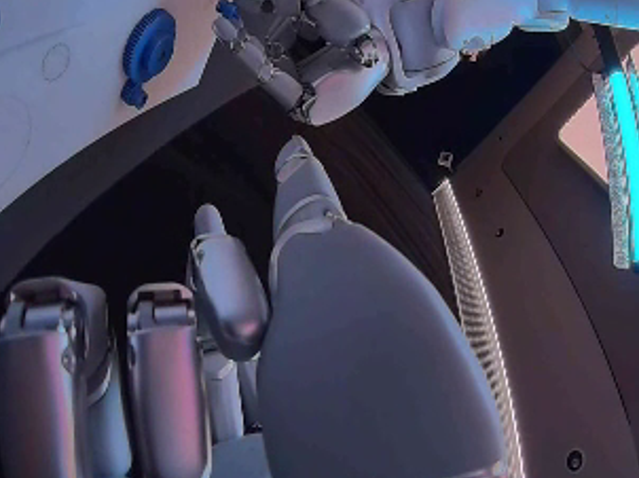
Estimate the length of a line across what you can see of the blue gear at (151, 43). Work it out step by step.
Actual size ≈ 7.6 cm
Opposite edges: (124, 98), (167, 13)
Apparent size = √((167 - 124)² + (98 - 13)²) = 95 px
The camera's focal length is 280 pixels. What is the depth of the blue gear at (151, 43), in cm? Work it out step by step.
Depth = focal length · actual size / apparent size = 280 · 7.6 / 95 = 22.4 cm
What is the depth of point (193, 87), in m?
0.392
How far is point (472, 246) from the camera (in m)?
2.159
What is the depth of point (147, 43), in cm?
20.5
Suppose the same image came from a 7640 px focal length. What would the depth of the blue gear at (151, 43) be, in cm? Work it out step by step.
Depth = focal length · actual size / apparent size = 7640 · 7.6 / 95 = 611.2 cm
